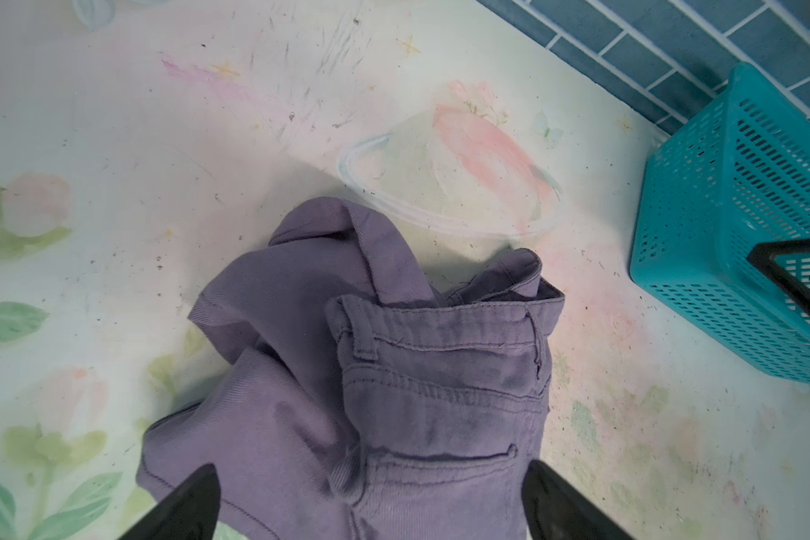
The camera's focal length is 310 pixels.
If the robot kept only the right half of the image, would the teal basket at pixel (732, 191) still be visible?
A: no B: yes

B

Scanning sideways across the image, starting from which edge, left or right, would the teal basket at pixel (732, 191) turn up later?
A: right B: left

B

